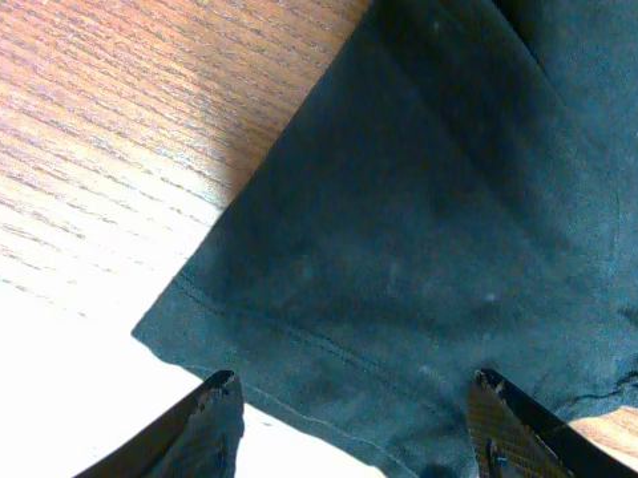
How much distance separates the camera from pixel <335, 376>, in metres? I'd estimate 0.147 m.
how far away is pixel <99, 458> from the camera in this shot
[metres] Maybe 0.146 m.
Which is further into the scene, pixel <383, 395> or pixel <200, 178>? Pixel <383, 395> is the more distant one.
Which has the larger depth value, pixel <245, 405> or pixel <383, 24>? Pixel <245, 405> sits farther back.
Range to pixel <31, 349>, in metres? About 0.137 m.
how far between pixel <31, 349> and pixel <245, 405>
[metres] Approximately 0.067 m.
